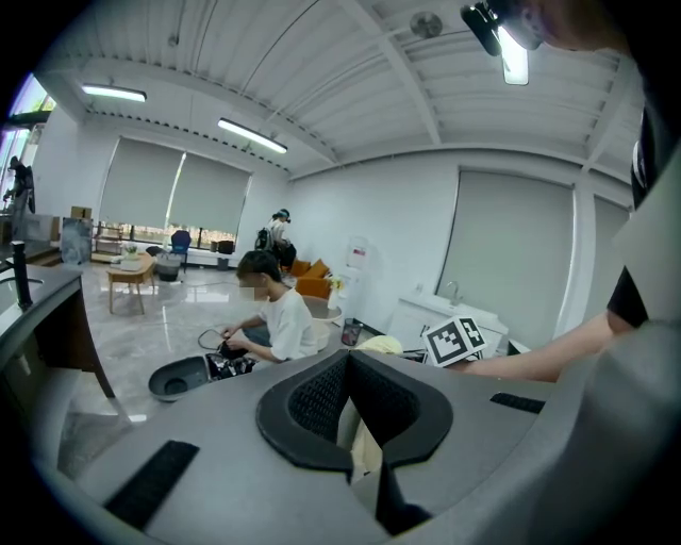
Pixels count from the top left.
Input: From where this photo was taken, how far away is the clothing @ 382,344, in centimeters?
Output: 34.6 centimeters
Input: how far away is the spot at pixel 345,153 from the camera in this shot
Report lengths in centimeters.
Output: 255.0 centimeters
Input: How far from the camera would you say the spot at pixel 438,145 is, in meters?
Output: 1.528 meters
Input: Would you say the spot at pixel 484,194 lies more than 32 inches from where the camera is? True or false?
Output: true
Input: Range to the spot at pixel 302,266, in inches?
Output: 115.9 inches
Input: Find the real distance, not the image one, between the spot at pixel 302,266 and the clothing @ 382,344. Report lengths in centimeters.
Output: 274.8 centimeters
